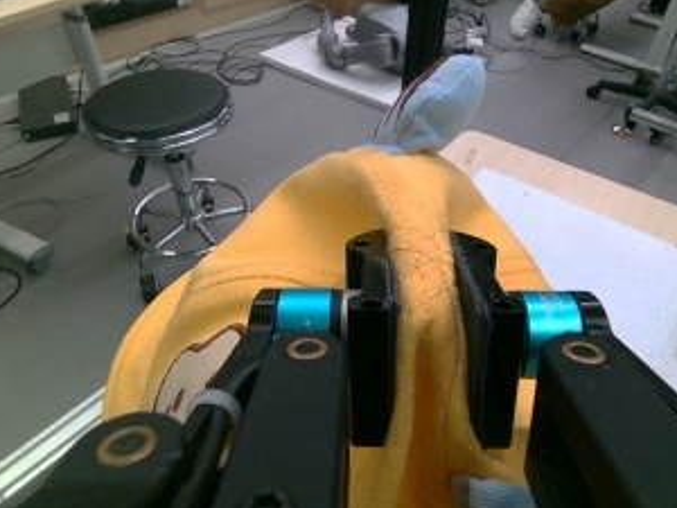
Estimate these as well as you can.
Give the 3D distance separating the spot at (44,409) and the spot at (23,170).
0.96m
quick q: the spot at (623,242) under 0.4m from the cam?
no
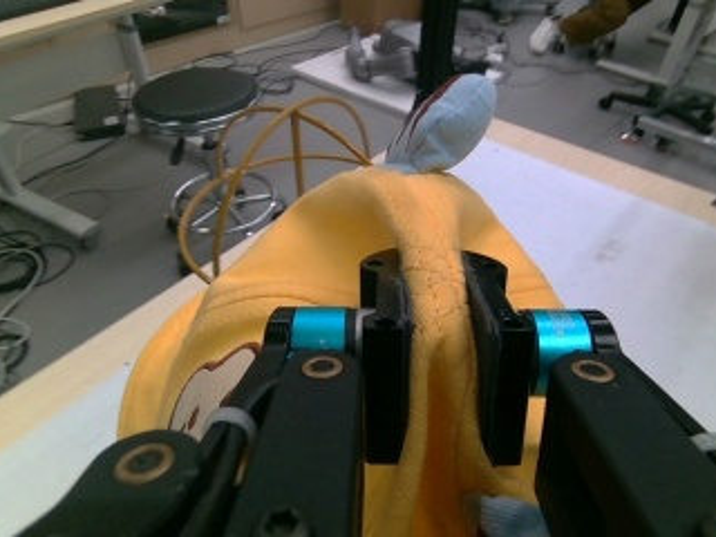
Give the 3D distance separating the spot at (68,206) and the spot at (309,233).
1.81m
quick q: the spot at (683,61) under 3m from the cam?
yes
